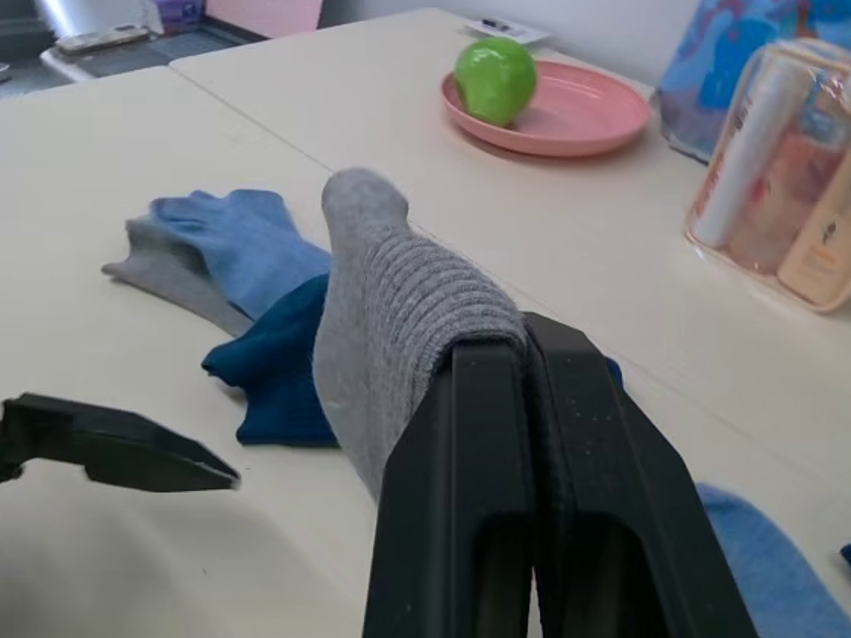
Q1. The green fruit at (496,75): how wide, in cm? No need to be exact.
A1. 7

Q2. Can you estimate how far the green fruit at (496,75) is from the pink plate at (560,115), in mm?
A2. 92

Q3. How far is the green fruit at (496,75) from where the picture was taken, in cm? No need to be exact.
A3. 51

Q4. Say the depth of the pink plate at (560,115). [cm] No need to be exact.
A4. 57

